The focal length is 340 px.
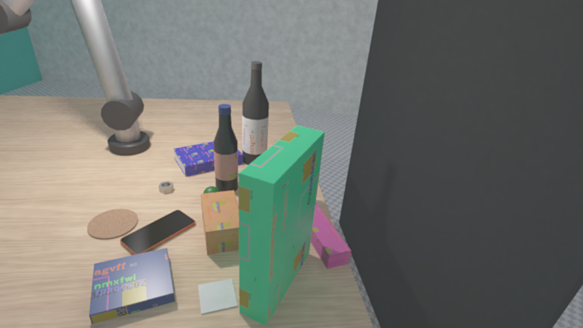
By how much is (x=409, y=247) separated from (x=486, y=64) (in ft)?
2.091

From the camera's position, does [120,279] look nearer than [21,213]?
Yes

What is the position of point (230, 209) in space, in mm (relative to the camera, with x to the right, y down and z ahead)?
(-132, 98, 735)

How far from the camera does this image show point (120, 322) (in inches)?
21.82

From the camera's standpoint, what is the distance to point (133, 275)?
2.001 feet

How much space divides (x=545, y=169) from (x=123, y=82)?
3.404 feet

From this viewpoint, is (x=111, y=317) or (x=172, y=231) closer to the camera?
(x=111, y=317)

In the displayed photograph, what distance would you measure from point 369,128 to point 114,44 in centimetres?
103.2

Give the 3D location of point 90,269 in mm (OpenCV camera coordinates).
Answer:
(-381, 201, 643)

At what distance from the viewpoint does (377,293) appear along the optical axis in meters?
1.438

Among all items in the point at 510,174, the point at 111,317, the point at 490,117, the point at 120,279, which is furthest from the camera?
the point at 490,117

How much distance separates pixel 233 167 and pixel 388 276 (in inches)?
32.45

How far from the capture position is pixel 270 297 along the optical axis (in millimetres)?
543

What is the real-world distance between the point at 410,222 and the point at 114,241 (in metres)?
0.896

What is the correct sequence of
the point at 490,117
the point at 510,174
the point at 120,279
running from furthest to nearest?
the point at 490,117 > the point at 510,174 > the point at 120,279

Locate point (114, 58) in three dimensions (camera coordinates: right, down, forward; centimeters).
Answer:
(-48.2, -28.8, 92.4)

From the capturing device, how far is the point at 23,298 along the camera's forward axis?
1.904ft

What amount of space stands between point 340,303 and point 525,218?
16.51 inches

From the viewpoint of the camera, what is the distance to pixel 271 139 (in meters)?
1.197

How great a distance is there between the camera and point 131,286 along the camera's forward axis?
0.589 m

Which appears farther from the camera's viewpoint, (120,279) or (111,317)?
(120,279)

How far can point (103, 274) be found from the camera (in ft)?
1.990

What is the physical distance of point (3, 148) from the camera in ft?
3.320
